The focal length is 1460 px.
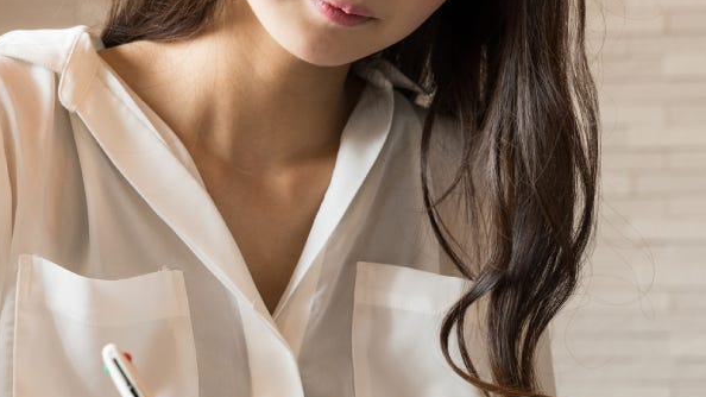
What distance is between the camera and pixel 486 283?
4.06 feet

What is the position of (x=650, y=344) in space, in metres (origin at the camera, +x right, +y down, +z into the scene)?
(0.43, 0.21, 2.14)

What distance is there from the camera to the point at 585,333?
2143mm

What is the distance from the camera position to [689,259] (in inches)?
84.4

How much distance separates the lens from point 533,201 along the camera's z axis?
126 cm

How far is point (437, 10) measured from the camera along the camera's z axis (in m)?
1.39

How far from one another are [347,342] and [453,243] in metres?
0.15

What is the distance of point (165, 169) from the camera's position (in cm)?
120

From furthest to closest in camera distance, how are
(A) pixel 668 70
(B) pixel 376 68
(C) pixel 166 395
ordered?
(A) pixel 668 70 → (B) pixel 376 68 → (C) pixel 166 395

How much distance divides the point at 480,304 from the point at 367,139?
0.18m

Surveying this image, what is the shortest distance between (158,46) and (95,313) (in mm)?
277

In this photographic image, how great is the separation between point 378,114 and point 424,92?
7cm

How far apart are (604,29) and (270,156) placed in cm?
93

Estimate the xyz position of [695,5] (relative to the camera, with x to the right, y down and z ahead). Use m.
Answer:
(0.49, -0.28, 2.15)

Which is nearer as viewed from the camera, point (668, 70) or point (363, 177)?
point (363, 177)

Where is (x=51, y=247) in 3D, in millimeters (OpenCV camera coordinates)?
(-241, 40, 1158)

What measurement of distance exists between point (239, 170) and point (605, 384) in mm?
1016

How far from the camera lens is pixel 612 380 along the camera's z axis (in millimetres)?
2142

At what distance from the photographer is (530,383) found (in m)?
1.24

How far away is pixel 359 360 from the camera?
48.7 inches

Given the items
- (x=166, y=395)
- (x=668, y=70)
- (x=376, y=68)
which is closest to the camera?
(x=166, y=395)

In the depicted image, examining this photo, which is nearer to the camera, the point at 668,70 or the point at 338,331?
the point at 338,331

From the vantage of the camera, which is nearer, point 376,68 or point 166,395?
point 166,395
